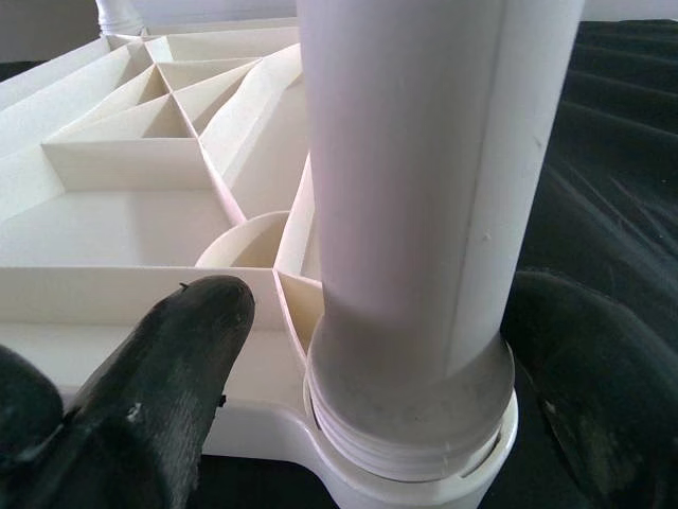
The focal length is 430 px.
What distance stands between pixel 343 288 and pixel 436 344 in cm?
1.8

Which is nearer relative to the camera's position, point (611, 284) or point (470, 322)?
point (470, 322)

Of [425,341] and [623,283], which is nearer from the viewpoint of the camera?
[425,341]

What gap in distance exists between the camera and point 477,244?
6.1 centimetres

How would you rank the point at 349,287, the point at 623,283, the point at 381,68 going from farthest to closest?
1. the point at 623,283
2. the point at 349,287
3. the point at 381,68

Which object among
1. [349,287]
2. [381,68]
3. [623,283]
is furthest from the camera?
[623,283]

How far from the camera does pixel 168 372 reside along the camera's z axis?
62 mm

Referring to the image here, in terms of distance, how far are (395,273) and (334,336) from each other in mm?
25

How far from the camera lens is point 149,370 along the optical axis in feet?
0.199

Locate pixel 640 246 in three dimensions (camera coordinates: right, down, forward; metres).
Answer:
(0.153, -0.001, 0.216)

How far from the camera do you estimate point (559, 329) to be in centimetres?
7.1

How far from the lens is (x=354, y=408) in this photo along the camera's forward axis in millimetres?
85

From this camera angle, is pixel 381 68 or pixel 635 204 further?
pixel 635 204

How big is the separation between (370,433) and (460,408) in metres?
0.018

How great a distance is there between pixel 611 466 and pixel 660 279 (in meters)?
0.178

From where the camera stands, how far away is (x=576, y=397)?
6.5cm

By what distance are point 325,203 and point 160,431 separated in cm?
4.0

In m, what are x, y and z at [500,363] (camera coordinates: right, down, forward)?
(0.031, 0.023, 0.083)

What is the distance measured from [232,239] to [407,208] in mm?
118

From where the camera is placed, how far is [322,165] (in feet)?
0.208

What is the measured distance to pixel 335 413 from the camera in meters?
0.088

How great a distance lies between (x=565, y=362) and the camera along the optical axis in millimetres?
68

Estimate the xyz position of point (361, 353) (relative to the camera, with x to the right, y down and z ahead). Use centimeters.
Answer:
(0.4, 1.9, 7.9)
